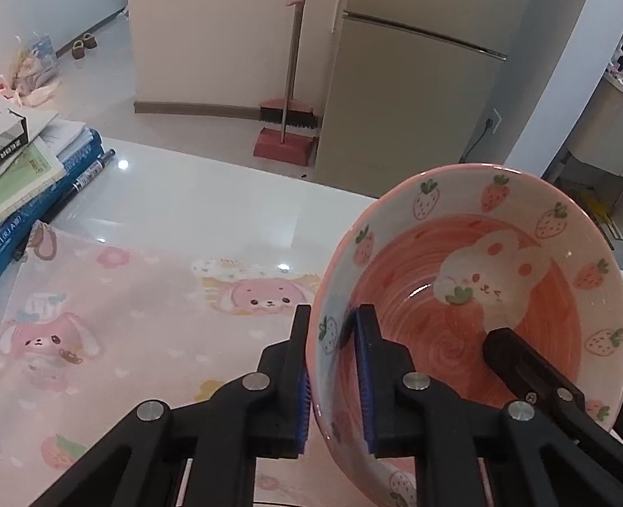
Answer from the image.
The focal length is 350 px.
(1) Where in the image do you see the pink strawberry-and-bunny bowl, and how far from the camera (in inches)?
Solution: (473, 277), 5.6 inches
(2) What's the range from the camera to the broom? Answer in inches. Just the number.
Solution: 45.1
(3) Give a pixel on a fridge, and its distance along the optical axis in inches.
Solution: (422, 35), 31.1 inches
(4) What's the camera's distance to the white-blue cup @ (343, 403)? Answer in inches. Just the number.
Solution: No white-blue cup in this image
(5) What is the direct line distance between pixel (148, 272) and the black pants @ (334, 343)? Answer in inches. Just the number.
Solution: No black pants in this image
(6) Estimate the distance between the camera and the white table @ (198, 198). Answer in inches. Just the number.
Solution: 11.0
